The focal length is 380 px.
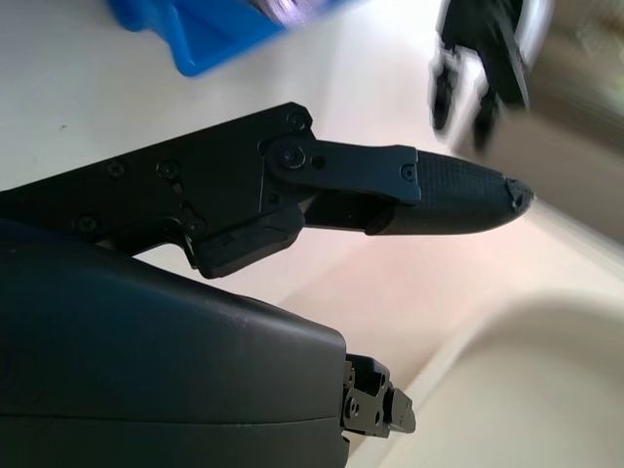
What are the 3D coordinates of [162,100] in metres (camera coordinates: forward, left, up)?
(0.276, 0.114, 0.097)

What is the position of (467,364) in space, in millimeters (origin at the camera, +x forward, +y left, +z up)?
(691, -267, -234)

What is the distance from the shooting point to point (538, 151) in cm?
150.7

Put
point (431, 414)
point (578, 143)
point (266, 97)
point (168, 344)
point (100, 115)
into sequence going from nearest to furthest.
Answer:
point (168, 344), point (100, 115), point (266, 97), point (431, 414), point (578, 143)

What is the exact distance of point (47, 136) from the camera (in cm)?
23.8

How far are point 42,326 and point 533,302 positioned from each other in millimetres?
774

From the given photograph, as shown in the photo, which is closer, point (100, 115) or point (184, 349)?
point (184, 349)

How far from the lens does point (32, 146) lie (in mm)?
235

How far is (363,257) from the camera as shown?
0.802 m

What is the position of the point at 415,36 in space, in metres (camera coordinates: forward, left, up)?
(0.432, -0.109, 0.225)

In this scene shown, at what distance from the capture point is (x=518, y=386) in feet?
2.176

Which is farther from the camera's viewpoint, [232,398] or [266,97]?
[266,97]

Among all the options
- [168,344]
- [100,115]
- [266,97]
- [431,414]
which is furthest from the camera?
[431,414]

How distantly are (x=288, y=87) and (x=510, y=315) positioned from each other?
608 mm

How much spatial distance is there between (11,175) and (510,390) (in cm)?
73.9

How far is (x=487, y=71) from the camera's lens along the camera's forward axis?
29.6cm

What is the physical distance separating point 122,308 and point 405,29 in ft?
1.452

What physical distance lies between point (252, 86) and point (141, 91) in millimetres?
92

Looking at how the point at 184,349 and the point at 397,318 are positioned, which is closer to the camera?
the point at 184,349

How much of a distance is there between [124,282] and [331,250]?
2.031 ft

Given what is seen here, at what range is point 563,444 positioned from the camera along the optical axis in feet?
1.973

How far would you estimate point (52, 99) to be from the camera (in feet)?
0.747

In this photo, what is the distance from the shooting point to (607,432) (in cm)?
61.2
